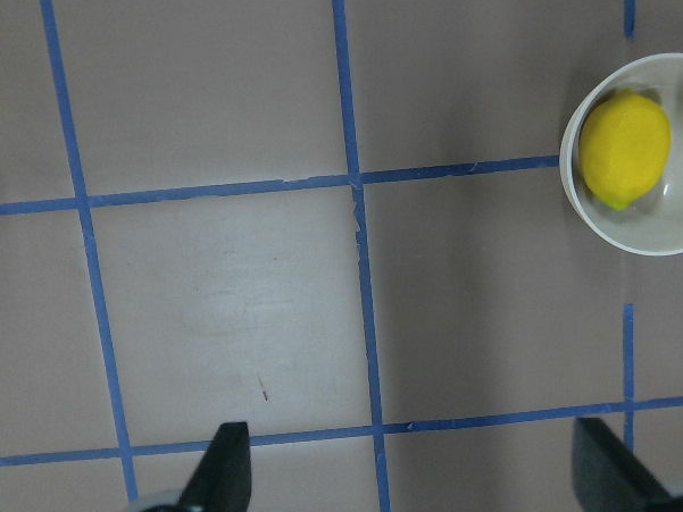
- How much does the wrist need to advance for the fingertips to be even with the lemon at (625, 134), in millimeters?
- Looks like 260 mm.
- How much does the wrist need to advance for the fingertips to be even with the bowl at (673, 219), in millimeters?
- Looks like 294 mm.
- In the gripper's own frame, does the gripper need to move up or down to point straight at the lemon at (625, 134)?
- Move the gripper up.
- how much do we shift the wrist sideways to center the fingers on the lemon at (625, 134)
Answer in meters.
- Approximately 0.184 m right.
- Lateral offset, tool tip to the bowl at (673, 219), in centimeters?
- Should be 24.5 cm right.
